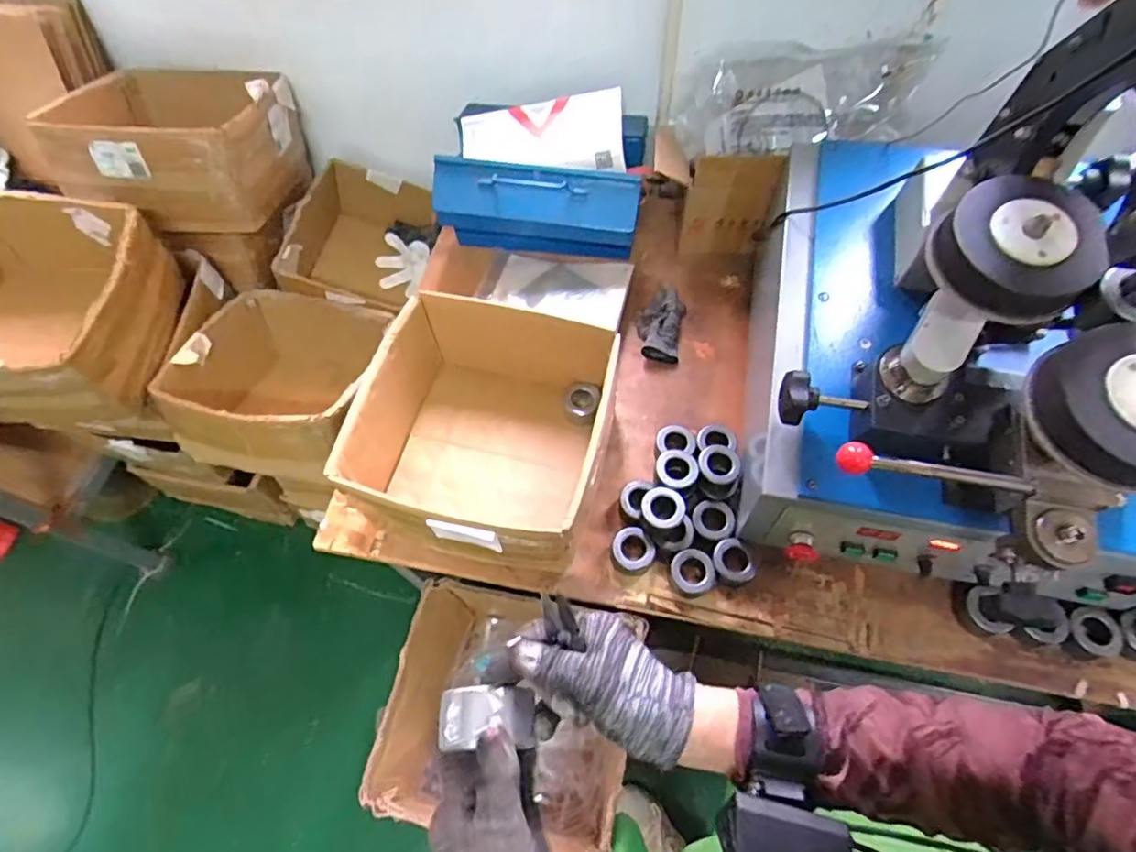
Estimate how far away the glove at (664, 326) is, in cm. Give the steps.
Edges: (666, 286), (654, 362)
True size ≈ 13.4 cm
Size in pixels = √((666 − 654)² + (362 − 286)²) = 77 px
Focal length ≈ 570 px
Distance from the camera = focal length × true size ÷ size in pixels = 570 × 13.4 ÷ 77 = 99.2 cm
